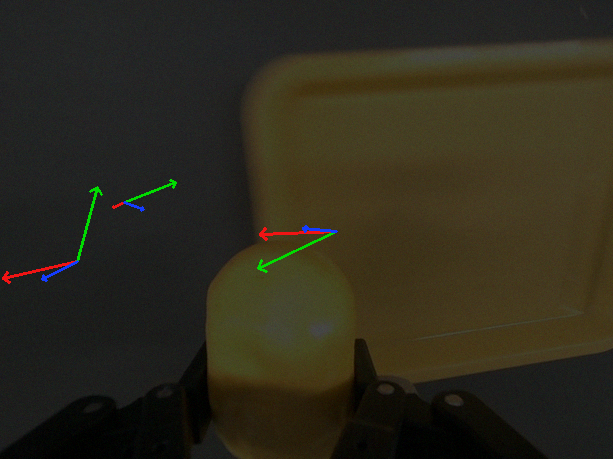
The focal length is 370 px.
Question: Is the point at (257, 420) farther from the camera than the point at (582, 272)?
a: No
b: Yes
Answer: a: No

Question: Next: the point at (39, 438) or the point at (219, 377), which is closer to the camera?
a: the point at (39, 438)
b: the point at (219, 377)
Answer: a: the point at (39, 438)

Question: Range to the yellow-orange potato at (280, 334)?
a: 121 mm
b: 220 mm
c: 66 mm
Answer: a: 121 mm

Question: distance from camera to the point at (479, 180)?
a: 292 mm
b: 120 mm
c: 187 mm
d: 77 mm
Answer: a: 292 mm

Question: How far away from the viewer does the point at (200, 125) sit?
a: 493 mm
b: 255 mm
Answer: b: 255 mm

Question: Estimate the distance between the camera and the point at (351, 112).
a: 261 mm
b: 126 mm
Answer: a: 261 mm

